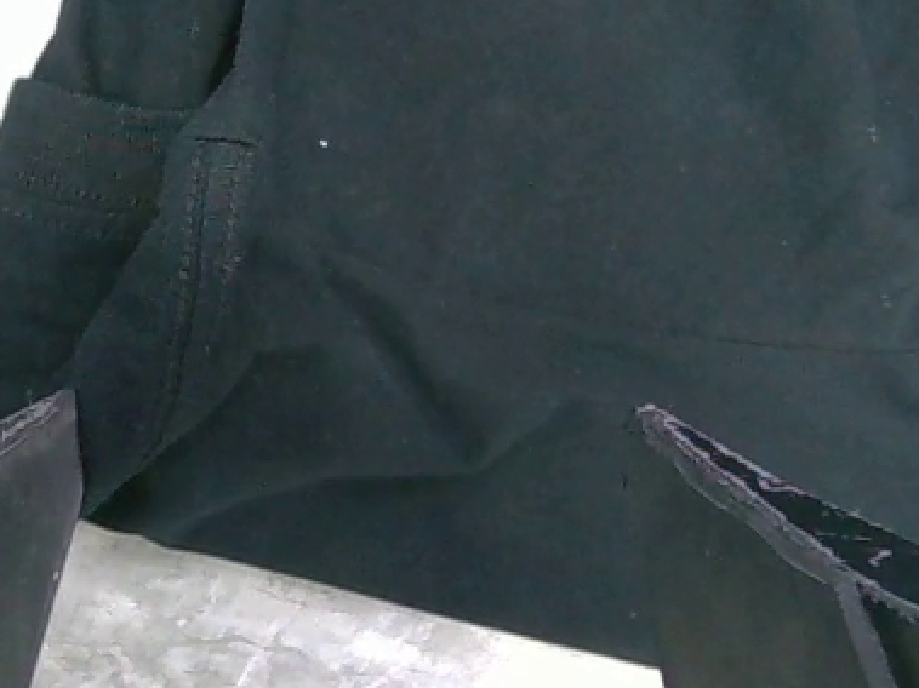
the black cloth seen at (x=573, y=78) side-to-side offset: 5 centimetres right
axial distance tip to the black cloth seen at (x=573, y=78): 10 centimetres
